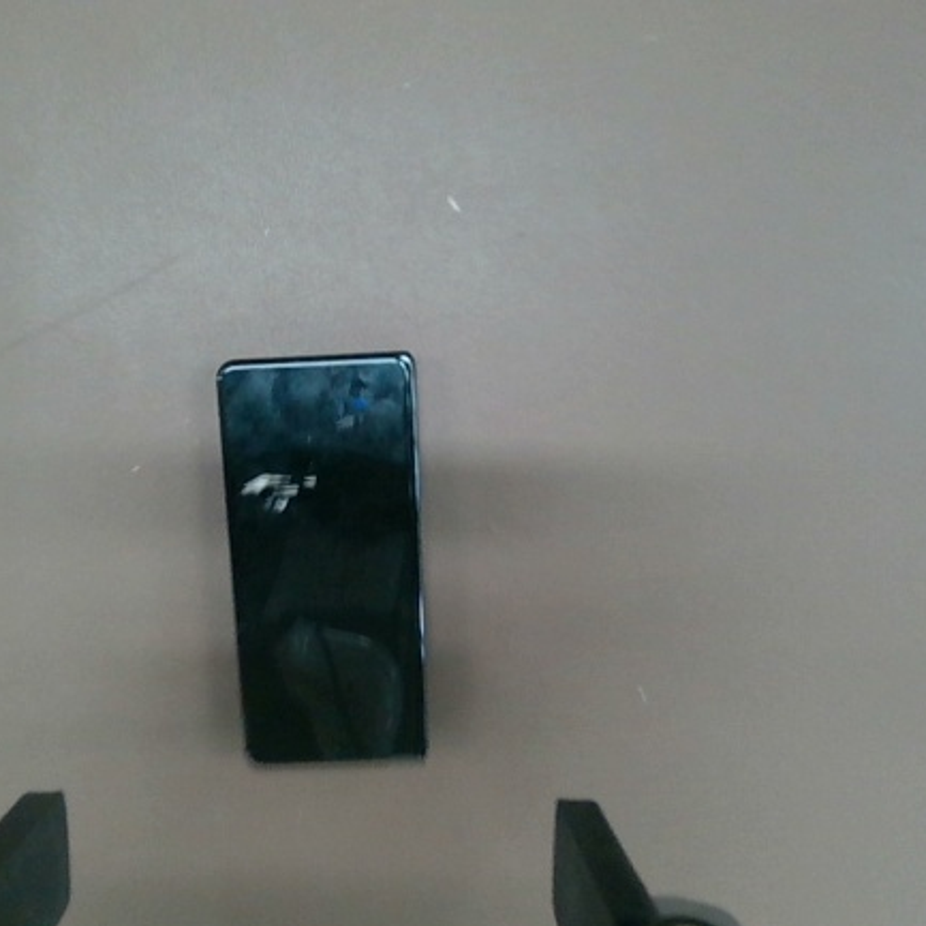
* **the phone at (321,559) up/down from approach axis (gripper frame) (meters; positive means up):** 0.03
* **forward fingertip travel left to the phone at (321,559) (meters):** 0.15
